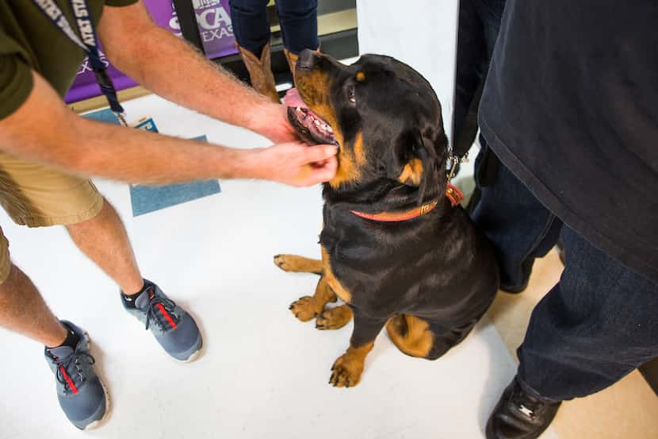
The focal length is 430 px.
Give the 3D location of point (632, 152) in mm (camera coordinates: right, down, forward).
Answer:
(622, -138, 877)

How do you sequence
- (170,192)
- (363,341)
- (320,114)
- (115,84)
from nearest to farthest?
(320,114)
(363,341)
(170,192)
(115,84)

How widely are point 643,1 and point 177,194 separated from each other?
2.41 meters

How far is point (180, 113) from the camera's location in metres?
3.12

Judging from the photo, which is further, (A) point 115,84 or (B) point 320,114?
(A) point 115,84

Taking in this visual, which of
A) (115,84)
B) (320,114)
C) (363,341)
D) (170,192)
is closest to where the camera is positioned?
(320,114)

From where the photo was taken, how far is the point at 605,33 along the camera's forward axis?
0.84m

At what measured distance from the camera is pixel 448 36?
199cm

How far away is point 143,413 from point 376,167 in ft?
4.81

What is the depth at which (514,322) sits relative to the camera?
6.89 feet

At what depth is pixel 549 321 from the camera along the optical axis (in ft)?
4.97

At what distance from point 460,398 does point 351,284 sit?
82 cm

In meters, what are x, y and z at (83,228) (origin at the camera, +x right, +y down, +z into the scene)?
(-0.98, 0.03, 1.71)

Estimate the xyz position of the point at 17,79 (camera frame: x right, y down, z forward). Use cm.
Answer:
(-62, -28, 84)

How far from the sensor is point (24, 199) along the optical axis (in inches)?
58.5

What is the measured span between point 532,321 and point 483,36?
1218 mm

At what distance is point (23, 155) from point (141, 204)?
5.65 feet

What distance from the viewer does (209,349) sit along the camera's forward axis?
6.61 ft

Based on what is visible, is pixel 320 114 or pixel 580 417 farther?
pixel 580 417

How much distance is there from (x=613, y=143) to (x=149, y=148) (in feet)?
3.50

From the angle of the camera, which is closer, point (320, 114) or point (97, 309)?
point (320, 114)

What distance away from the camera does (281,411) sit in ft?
6.04

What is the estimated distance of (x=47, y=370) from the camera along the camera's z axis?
6.51 feet
